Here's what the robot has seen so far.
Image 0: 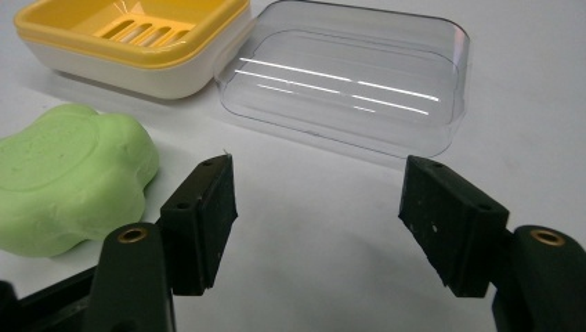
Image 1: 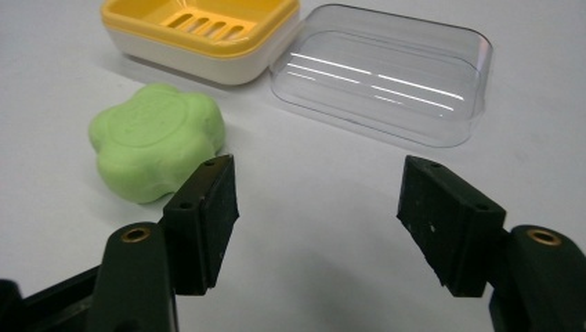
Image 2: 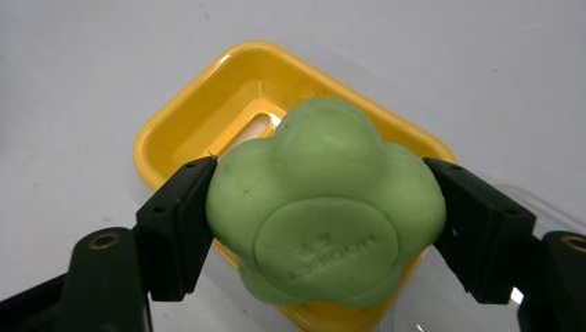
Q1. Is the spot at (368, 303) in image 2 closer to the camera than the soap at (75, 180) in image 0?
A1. Yes

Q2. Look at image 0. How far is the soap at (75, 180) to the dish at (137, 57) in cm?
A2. 7.7 cm

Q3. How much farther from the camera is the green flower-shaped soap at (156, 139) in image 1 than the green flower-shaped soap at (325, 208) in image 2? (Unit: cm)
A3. 6.8 cm

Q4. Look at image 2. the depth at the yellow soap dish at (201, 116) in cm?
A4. 15.7 cm

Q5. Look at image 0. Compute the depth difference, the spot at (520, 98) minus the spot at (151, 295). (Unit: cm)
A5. 11.5 cm

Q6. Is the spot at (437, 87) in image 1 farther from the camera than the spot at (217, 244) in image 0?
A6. Yes

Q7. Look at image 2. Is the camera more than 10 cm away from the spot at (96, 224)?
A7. Yes

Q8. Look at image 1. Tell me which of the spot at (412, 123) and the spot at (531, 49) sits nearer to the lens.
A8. The spot at (412, 123)

